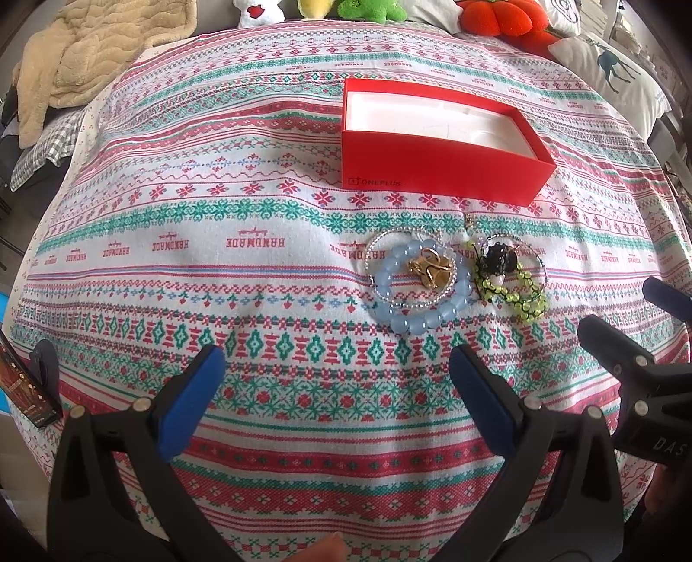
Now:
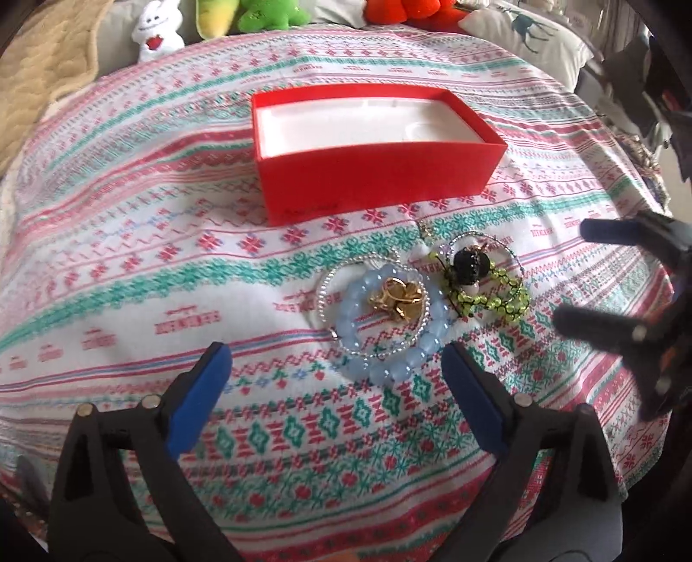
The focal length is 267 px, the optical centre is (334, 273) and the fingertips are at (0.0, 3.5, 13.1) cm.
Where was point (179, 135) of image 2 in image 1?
[275, 99]
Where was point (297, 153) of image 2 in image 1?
[376, 132]
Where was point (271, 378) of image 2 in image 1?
[311, 300]
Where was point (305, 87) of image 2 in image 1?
[393, 81]
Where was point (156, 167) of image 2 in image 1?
[251, 121]
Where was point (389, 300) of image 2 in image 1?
[422, 263]
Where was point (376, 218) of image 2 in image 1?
[430, 202]
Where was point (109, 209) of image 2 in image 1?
[202, 145]
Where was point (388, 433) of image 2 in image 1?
[391, 375]
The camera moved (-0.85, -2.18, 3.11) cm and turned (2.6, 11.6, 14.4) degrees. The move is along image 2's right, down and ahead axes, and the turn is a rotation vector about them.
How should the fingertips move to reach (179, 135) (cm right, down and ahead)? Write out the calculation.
Same point in image 1: (275, 99)
Lens distortion: too large to triangulate
Depth ~ 19.5 cm
Right of the camera ~ -14.6 cm
Down from the camera ~ -12.9 cm
Offset = (right, down, depth) - fingertips = (-14.6, -12.9, 19.5) - (0.0, 3.5, 13.1) = (-14.6, -16.4, 6.4) cm
Between the fingers? no
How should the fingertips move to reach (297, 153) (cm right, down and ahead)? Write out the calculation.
Same point in image 1: (376, 132)
Lens distortion: too large to triangulate
Depth ~ 12.8 cm
Right of the camera ~ -1.9 cm
Down from the camera ~ -6.2 cm
Offset = (right, down, depth) - fingertips = (-1.9, -6.2, 12.8) - (0.0, 3.5, 13.1) = (-1.9, -9.7, -0.3) cm
Between the fingers? no
